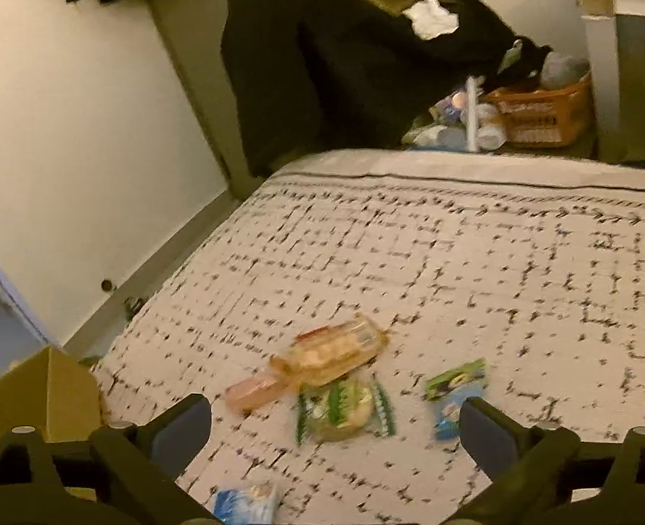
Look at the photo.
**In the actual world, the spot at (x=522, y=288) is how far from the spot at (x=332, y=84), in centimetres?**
Roughly 41.3cm in a straight line.

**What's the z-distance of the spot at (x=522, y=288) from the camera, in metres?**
It's roughly 0.380m from the lens.

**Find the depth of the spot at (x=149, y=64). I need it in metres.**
Depth: 1.441m.

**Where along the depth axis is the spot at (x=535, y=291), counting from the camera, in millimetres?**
Maybe 369mm.

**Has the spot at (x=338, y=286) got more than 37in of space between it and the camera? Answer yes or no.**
no

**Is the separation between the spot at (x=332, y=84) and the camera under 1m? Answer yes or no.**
yes

